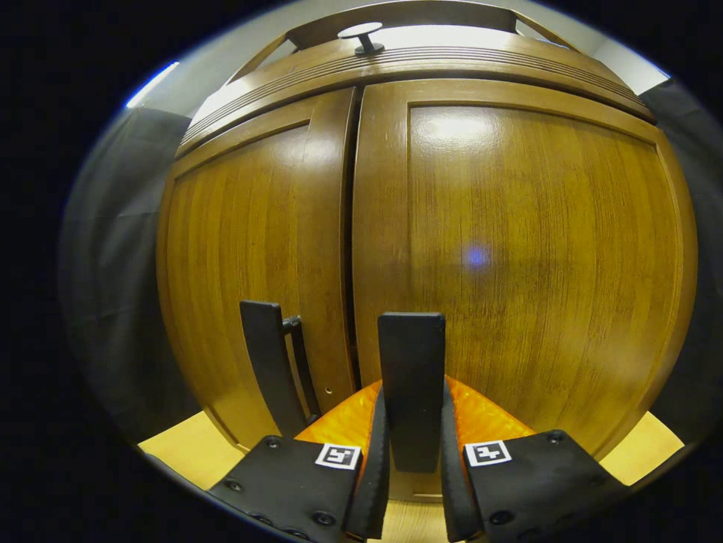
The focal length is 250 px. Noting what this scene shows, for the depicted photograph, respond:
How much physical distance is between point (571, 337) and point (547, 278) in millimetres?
50

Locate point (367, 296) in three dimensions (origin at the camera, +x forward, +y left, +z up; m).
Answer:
(0.144, -0.004, -0.017)

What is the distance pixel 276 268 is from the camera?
0.570ft

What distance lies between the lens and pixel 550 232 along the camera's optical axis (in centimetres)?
10.3

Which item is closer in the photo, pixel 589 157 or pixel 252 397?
pixel 589 157

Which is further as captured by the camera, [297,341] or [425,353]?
[297,341]

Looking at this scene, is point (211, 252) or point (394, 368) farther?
point (211, 252)

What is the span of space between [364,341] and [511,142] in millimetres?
176

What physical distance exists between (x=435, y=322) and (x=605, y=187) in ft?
0.526

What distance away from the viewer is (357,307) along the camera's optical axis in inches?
5.75

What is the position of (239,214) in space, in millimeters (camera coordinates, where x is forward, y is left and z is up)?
(183, 106, 54)

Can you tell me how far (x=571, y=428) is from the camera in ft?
0.350

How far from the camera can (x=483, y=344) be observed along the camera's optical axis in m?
0.127

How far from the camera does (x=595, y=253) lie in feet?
0.311

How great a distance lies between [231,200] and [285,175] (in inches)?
2.52

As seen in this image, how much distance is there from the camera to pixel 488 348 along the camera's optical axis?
0.126m

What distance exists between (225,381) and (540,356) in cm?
30.4

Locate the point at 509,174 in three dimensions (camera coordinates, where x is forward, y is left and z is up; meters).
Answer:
(0.115, -0.086, 0.068)

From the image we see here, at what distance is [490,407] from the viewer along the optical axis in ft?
0.283

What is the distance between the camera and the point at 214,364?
22.0 centimetres

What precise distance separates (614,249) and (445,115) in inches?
5.97
